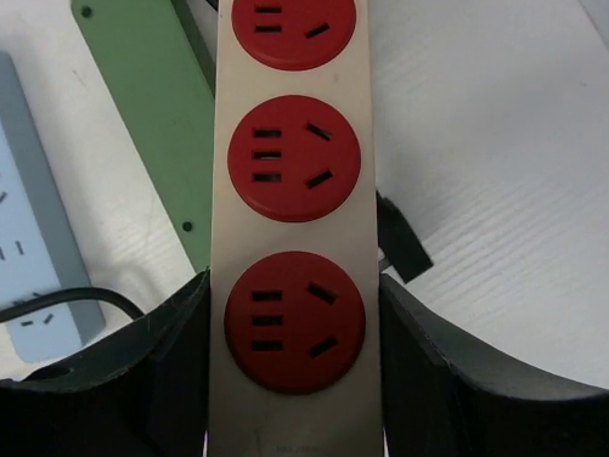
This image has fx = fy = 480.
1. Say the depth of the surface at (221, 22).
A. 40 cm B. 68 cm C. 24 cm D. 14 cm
D
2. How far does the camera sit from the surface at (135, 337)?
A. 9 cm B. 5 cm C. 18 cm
A
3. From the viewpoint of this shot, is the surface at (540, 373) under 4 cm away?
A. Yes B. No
B
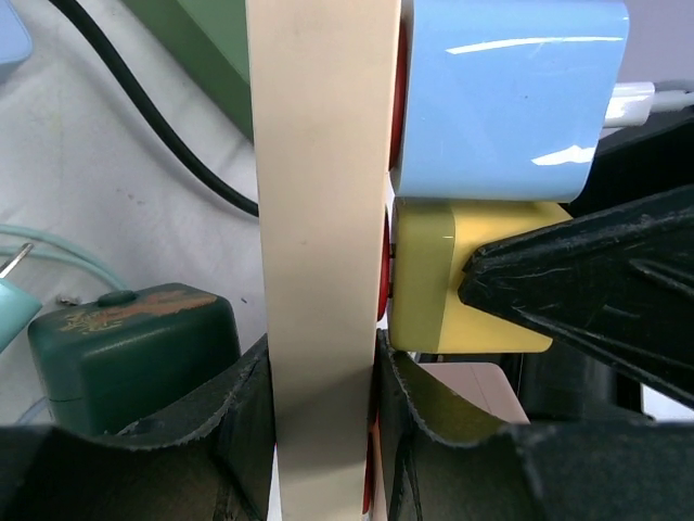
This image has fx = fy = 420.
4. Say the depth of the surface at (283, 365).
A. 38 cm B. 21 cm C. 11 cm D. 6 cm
C
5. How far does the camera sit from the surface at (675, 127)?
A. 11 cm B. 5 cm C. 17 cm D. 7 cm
A
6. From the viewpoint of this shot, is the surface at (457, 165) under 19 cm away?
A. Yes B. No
A
